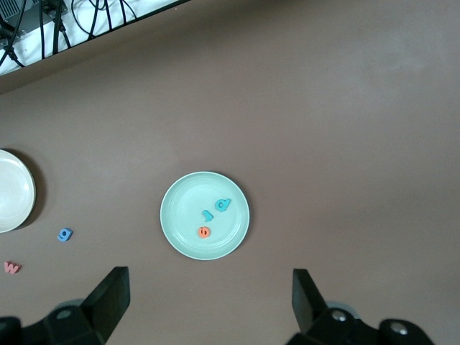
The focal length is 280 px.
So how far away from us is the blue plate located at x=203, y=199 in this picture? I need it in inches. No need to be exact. about 25in
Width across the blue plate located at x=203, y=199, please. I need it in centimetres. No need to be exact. about 20cm
